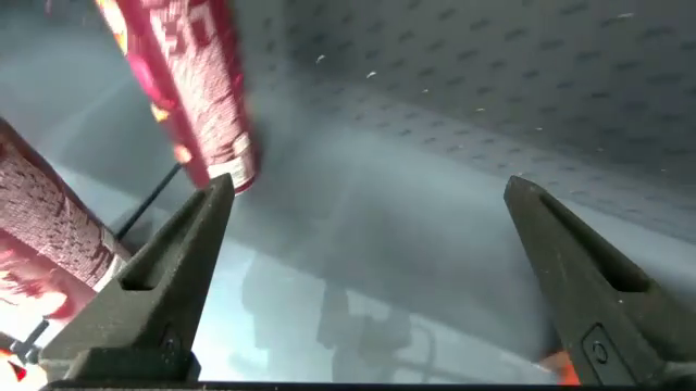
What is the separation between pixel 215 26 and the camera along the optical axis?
0.634ft

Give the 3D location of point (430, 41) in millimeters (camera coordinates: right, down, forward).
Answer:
(60, -110, 259)

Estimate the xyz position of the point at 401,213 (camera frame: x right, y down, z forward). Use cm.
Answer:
(4.6, 1.6, 30.2)

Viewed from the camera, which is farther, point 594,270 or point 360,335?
point 360,335

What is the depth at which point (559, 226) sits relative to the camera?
9.2 centimetres

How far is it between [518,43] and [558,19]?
2.6 cm

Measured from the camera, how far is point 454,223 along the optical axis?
300 millimetres

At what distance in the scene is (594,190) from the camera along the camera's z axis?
11.93 inches

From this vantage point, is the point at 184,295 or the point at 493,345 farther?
the point at 493,345

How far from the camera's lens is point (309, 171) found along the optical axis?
0.320 m

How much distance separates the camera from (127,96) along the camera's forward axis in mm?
352

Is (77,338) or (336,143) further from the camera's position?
(336,143)

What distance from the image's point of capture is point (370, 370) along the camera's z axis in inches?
9.66

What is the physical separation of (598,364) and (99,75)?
44.5 centimetres

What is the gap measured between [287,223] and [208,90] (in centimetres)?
12.1

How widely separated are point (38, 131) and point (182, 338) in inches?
14.15

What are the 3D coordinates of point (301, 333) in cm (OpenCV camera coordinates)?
(-3.2, 9.9, 25.2)

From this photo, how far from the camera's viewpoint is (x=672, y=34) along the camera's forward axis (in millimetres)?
200

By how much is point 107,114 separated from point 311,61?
202mm

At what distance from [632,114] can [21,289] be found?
1.225 ft

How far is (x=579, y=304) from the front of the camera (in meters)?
0.082

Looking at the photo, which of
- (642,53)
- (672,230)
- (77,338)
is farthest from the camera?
(672,230)

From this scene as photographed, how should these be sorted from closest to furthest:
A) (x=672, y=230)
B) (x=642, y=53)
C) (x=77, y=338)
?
1. (x=77, y=338)
2. (x=642, y=53)
3. (x=672, y=230)
